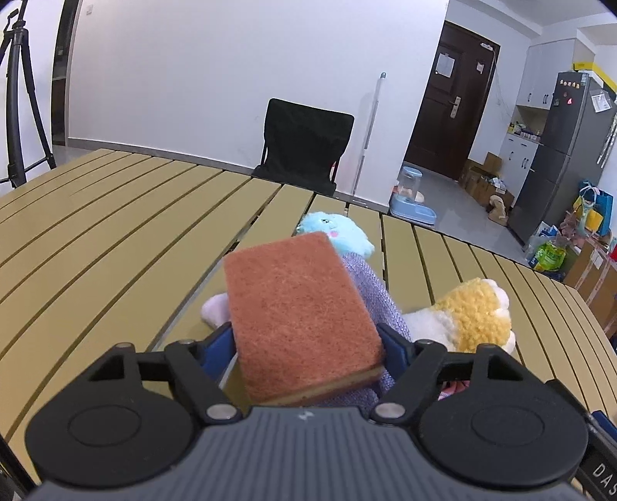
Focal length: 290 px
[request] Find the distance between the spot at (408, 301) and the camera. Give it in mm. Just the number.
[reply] 301
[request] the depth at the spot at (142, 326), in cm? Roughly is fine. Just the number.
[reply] 20
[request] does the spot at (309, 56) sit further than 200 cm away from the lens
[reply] no
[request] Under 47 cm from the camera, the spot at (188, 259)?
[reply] yes
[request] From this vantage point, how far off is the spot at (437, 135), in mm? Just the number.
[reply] 3330
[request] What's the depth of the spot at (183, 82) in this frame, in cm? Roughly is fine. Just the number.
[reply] 149
